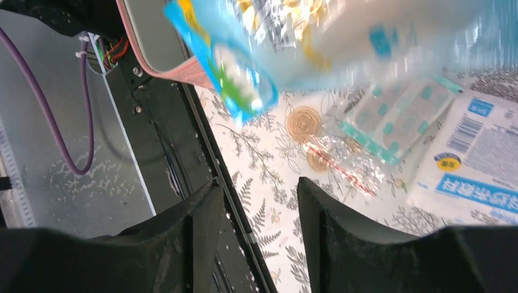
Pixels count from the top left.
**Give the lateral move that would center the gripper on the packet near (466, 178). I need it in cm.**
right 17 cm

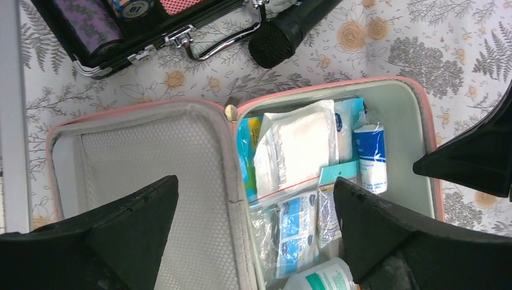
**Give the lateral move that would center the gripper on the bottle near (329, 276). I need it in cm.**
right 8 cm

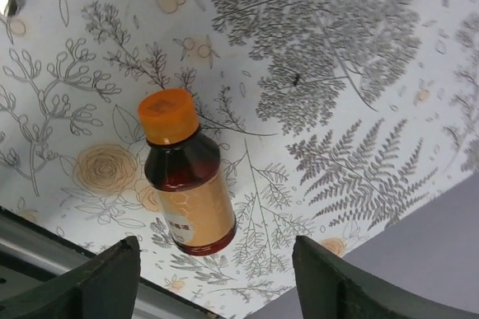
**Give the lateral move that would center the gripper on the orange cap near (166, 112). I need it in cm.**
left 2 cm

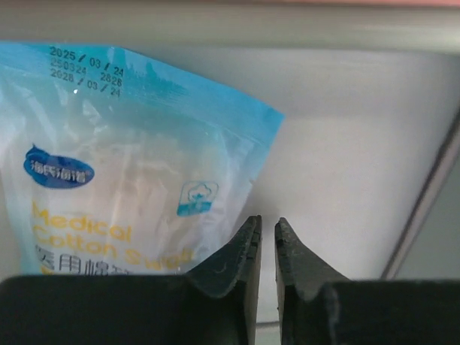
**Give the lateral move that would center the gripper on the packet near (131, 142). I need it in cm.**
left 5 cm

